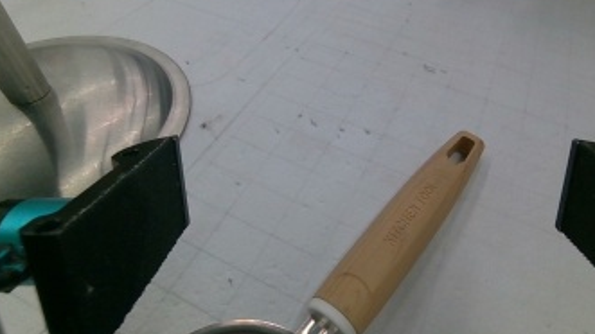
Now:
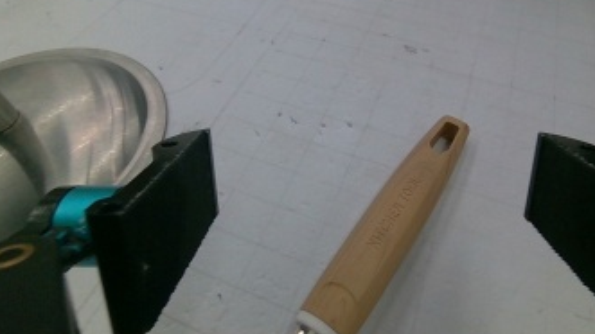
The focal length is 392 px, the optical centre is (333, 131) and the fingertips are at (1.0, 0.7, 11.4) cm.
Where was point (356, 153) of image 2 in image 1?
[373, 159]
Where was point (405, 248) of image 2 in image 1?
[419, 249]
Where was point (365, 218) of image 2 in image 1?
[381, 216]
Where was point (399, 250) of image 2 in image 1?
[414, 250]
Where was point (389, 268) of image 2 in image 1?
[403, 266]
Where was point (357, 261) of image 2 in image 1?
[372, 256]
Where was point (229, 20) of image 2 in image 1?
[256, 26]
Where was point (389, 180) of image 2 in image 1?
[404, 185]
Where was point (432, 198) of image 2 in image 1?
[447, 205]
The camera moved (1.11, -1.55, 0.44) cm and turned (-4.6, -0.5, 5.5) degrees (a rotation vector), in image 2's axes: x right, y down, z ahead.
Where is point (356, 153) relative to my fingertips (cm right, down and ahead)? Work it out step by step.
In image 1: (373, 159)
Lens distortion: small
Without the rotation = (373, 159) rotated by (4.6, 0.5, -5.5) degrees = (377, 123)
Shift in y = 123 - 153 = -30 px
Pixels from centre = 123 - 131 = -8 px
Depth = (focal length × move down - pixels from centre × move ahead) / shift = (392 × (-1.55) - (-8) × 0.44) / (-30) = (-607.6 - (-3.52)) / (-30) = -604.08 / (-30) = 20.1 cm
Right of the camera = (x - centre x) × depth / focal length = (356 - 333) × 20.1 / 392 = 1.2 cm
Down from the camera = (y - centre y) × depth / focal length = (153 - 131) × 20.1 / 392 = 1.1 cm
From the fingertips = (right, down, depth) - fingertips = (1.2, 1.1, 20.1) - (1.0, 0.7, 11.4) = (0.2, 0.4, 8.7) cm
If I closed now, would that point be between the fingertips? no
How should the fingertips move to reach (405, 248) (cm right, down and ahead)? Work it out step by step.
In image 1: (419, 249)
Lens distortion: small
Without the rotation = (419, 249) rotated by (4.6, 0.5, -5.5) degrees = (430, 207)
Shift in y = 207 - 248 = -41 px
Pixels from centre = 207 - 131 = 76 px
Depth = (focal length × move down - pixels from centre × move ahead) / shift = (392 × (-1.55) - 76 × 0.44) / (-41) = (-607.6 - 33.44) / (-41) = -641.04 / (-41) = 15.6 cm
Right of the camera = (x - centre x) × depth / focal length = (405 - 333) × 15.6 / 392 = 2.9 cm
Down from the camera = (y - centre y) × depth / focal length = (248 - 131) × 15.6 / 392 = 4.7 cm
From the fingertips = (right, down, depth) - fingertips = (2.9, 4.7, 15.6) - (1.0, 0.7, 11.4) = (1.9, 4.0, 4.2) cm
If I closed now, would that point be between the fingertips? no
